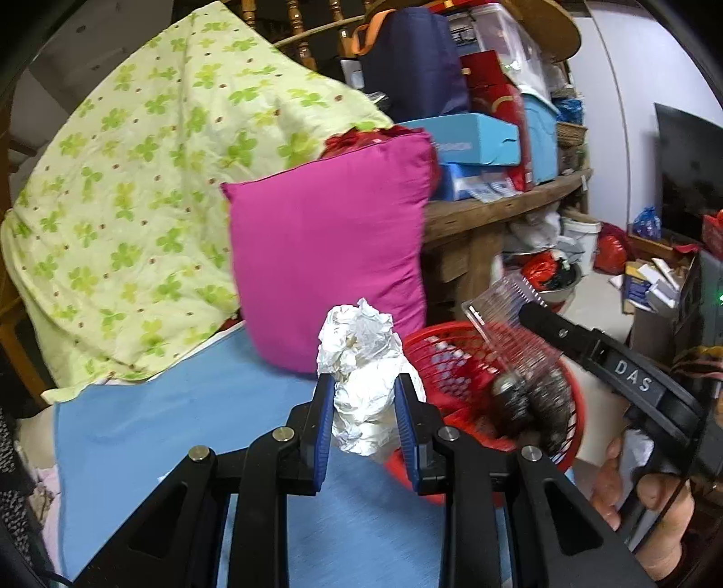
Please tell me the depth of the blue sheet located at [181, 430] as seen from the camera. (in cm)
42.1 cm
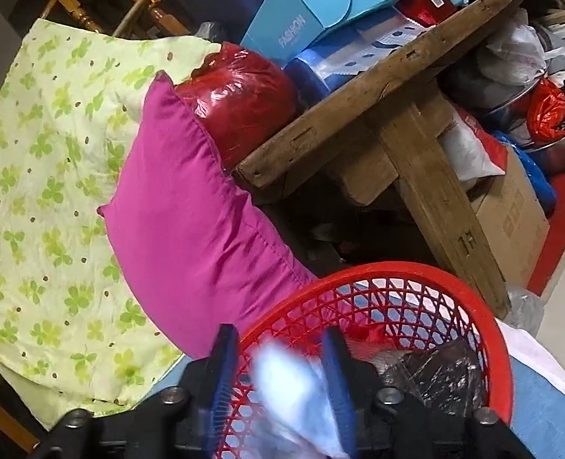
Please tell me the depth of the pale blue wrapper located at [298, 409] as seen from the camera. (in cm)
9.9 cm
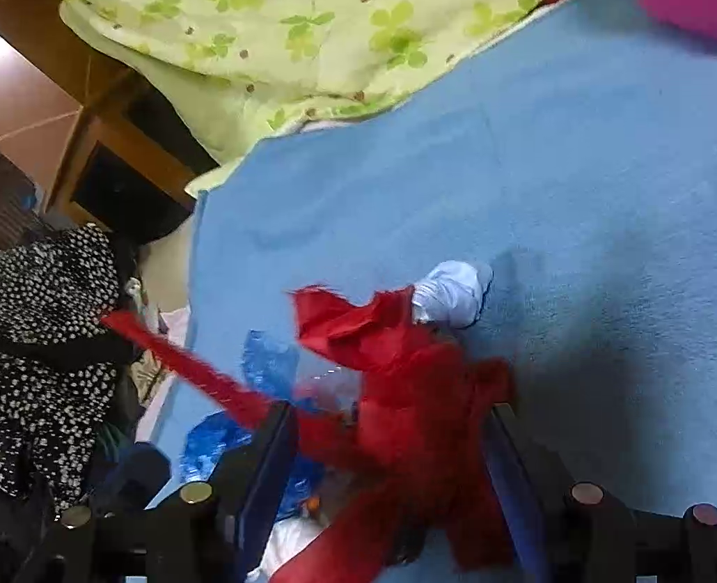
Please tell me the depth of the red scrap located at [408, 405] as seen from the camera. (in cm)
13.9 cm
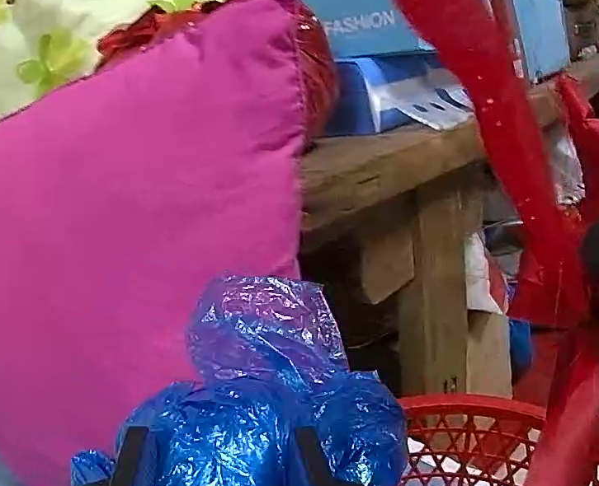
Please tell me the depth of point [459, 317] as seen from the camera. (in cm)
59.9 cm
